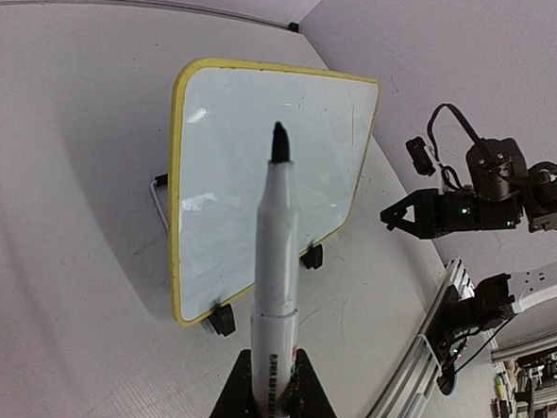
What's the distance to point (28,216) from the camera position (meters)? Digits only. 0.223
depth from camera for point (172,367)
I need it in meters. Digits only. 0.253
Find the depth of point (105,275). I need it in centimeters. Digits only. 25.1
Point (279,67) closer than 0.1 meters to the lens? No.
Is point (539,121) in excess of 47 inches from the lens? No.
